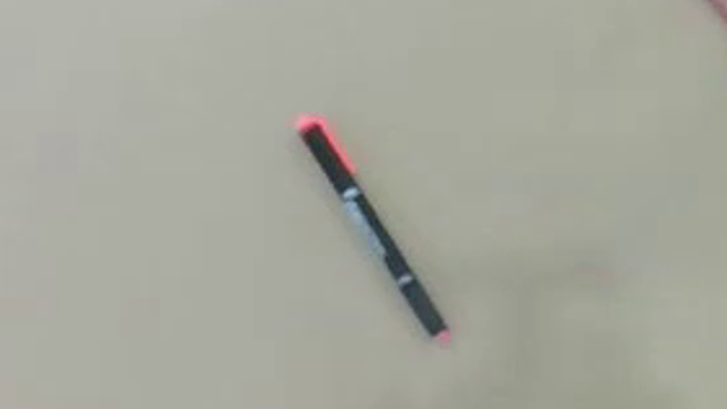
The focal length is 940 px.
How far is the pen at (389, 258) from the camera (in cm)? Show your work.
Real size ≈ 13.3 cm
Edge pixels: (306, 117), (437, 338)
Apparent size = sqrt((437 - 306)^2 + (338 - 117)^2) = 257 px
Depth = focal length * real size / apparent size = 940 * 13.3 / 257 = 48.6 cm
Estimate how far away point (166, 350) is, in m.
0.495
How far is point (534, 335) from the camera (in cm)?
47.2
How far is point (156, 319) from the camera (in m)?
0.495
